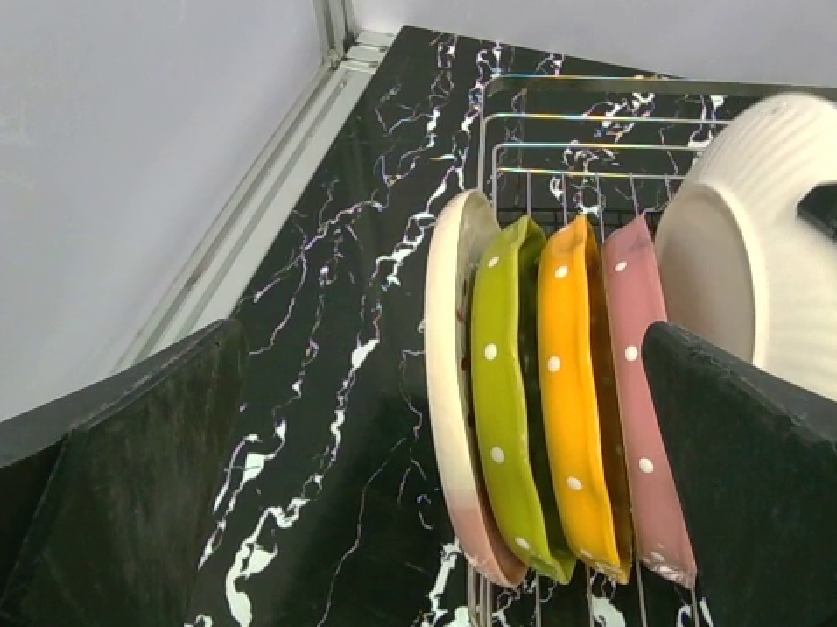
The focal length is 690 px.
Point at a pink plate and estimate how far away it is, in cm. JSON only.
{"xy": [634, 291], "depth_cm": 31.0}
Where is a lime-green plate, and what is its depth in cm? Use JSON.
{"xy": [505, 291], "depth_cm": 30.9}
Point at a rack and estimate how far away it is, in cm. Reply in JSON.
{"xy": [555, 162], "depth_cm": 63.5}
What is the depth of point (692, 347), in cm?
12.5
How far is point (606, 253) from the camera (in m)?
0.339
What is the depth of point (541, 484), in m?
0.298
